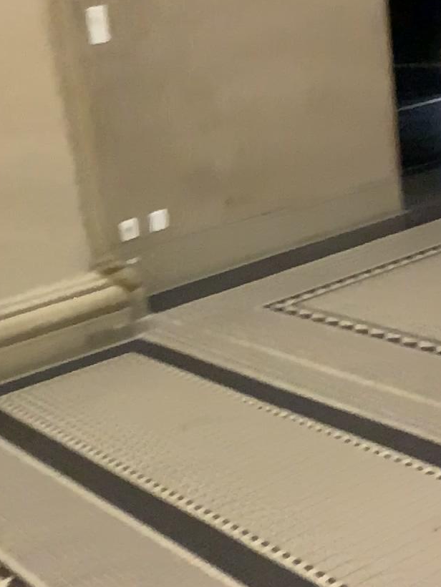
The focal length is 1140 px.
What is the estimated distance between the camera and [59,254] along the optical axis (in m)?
4.30

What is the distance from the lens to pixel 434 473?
3.00 m

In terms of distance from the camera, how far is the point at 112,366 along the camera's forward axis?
4088mm

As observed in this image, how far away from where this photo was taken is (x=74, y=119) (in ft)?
14.4

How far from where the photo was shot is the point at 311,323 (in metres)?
4.24

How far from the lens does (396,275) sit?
4.69 m

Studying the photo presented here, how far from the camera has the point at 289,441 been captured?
331 centimetres
